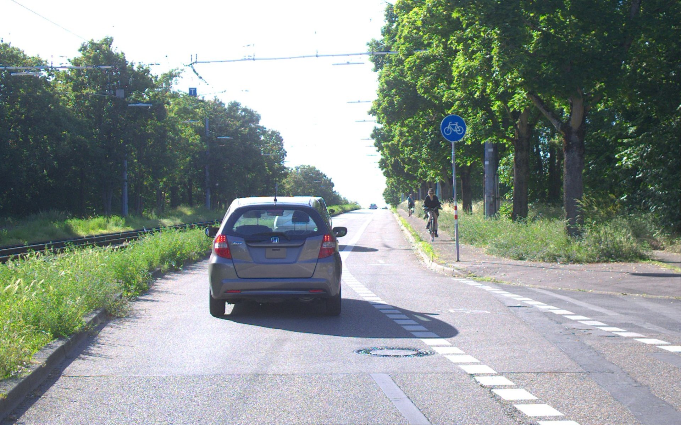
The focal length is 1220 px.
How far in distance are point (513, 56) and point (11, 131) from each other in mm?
57182

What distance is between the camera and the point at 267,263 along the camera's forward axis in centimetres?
1422

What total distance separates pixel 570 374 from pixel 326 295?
4.49 m

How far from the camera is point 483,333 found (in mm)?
13266

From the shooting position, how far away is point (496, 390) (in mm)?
9399

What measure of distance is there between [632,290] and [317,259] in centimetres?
761

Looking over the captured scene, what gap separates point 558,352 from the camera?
11.8 m

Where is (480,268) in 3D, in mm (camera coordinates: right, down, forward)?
(2826, 1208, 24237)

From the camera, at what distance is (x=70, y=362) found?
10.8m

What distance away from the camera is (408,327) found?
1397 centimetres

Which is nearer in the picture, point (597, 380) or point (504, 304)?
point (597, 380)

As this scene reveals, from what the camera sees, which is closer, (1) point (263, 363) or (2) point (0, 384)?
(2) point (0, 384)

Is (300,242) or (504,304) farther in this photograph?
(504,304)

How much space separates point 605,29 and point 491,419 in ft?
66.8

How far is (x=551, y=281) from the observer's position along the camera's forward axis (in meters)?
21.9

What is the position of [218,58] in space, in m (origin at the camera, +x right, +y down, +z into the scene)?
(-4.79, -5.93, 48.54)

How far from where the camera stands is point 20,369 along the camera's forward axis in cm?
928

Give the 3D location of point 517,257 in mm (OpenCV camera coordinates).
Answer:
(3922, 1079, 26636)

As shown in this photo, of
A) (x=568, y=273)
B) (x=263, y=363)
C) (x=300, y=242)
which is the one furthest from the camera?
(x=568, y=273)

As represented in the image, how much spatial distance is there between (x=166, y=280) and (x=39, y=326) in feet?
31.3

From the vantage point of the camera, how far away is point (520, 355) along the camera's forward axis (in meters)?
11.5

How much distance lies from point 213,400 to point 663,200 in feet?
85.9

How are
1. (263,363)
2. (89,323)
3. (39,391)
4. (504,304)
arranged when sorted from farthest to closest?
(504,304), (89,323), (263,363), (39,391)
